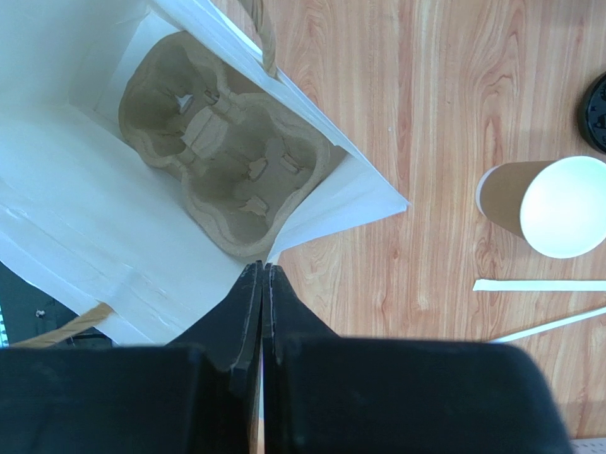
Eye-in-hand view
How far apart are point (600, 145) and the open tan cup at (565, 203) in real space, point to point? Answer in a sentence. The Euclidean distance from point (600, 145) to the open tan cup at (565, 203) measures 12.0 cm.
Of the open tan cup at (565, 203) and point (600, 145), is the latter farther from the camera? Return a boolean. True
For this image, is the camera closer to point (459, 209) or not, when compared with point (256, 285)? Return a boolean. False
